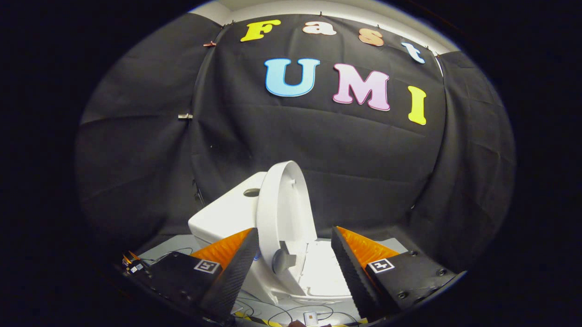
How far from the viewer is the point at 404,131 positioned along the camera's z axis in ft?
2.36

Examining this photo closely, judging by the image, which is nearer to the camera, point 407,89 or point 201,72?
point 407,89

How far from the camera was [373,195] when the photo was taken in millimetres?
866

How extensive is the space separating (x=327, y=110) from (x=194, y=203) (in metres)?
1.29

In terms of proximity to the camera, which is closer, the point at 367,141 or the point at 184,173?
the point at 367,141

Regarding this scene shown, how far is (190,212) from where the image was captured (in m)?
1.05

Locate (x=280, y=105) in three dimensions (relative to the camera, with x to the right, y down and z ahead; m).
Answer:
(-0.062, -0.379, 0.815)

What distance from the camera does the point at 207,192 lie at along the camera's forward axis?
1.08 meters

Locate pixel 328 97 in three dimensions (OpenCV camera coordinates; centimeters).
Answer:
(20.2, -42.4, 76.4)

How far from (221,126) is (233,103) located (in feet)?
0.63

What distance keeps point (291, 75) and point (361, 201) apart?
3.299ft

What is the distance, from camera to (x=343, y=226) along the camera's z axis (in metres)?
0.98

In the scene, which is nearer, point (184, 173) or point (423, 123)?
point (423, 123)

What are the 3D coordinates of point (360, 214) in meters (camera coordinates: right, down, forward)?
(0.480, 0.400, 0.924)

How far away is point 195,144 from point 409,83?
5.207ft

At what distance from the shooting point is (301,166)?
887 millimetres

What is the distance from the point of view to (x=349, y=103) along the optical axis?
2.461ft

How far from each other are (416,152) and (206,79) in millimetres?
1549

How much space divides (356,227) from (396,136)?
2.569 feet

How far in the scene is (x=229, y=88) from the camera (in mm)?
833

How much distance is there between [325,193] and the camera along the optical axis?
91.1cm
